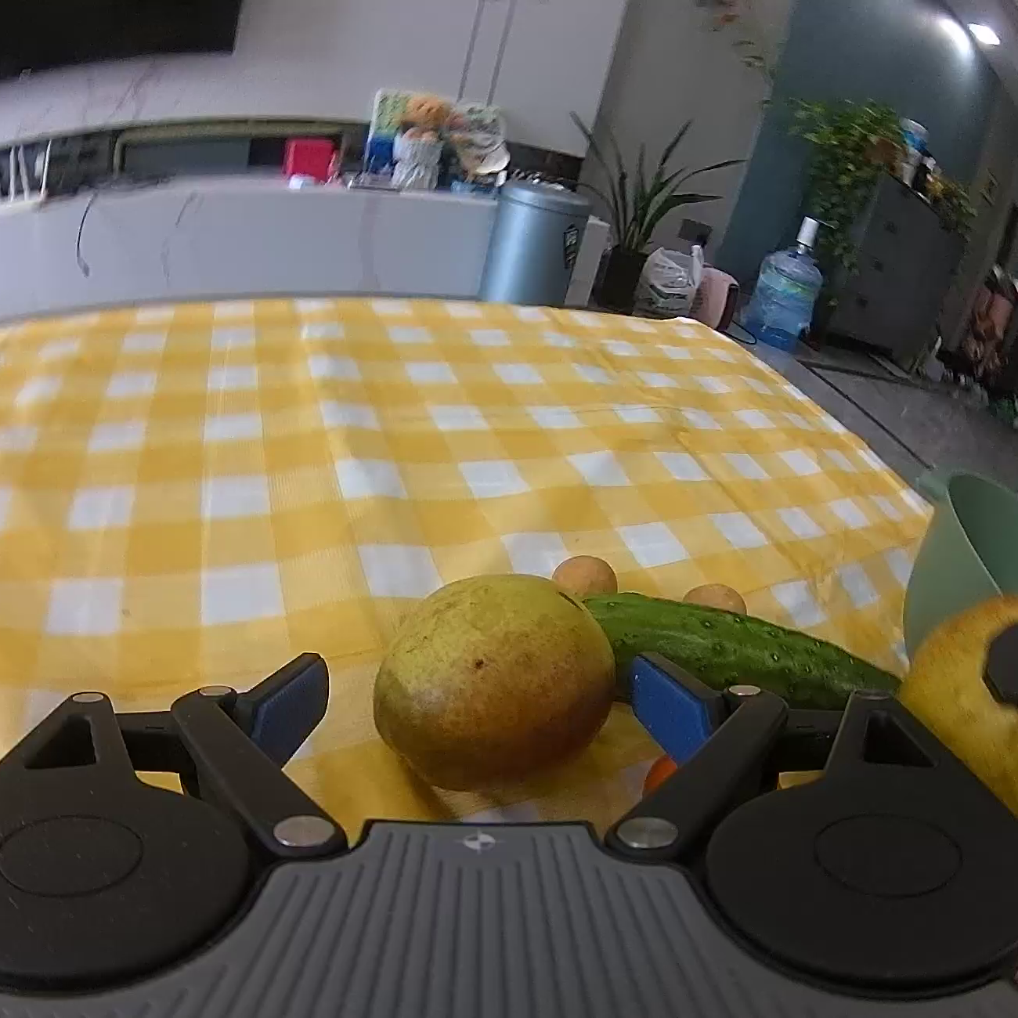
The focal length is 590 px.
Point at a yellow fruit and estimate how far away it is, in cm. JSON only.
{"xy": [495, 684], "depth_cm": 13.1}
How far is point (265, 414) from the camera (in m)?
0.286
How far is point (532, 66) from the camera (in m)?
1.414
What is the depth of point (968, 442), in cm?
210.7
